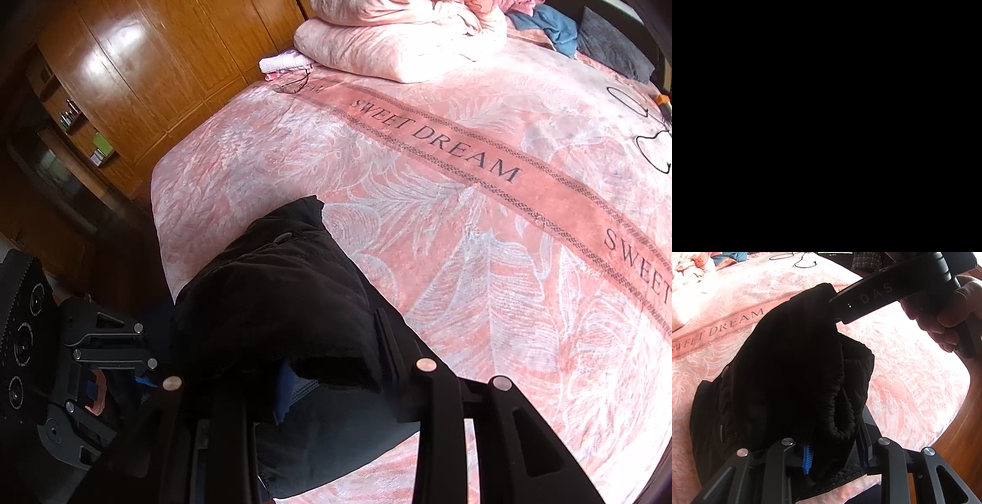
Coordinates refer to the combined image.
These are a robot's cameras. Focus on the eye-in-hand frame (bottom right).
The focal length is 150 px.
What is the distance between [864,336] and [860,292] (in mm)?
329

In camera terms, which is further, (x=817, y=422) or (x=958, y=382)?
(x=958, y=382)

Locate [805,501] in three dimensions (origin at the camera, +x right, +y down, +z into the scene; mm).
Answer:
(-38, 197, 181)

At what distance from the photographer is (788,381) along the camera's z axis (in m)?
0.105

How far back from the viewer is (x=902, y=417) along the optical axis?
27.2cm

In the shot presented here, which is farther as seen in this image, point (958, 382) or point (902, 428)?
point (958, 382)

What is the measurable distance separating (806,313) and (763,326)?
35mm

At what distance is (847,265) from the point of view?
150.8 centimetres

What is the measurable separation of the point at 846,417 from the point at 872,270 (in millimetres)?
2432

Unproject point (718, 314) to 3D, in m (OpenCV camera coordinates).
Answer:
(-0.420, -0.237, 0.436)

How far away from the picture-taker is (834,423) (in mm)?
96

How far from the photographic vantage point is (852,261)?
1.493m

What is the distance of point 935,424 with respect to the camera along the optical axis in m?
0.266

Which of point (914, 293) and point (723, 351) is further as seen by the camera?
point (723, 351)

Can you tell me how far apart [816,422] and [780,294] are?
557 mm

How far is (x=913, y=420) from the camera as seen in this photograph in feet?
0.876

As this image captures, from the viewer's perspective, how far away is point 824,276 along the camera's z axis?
0.617m

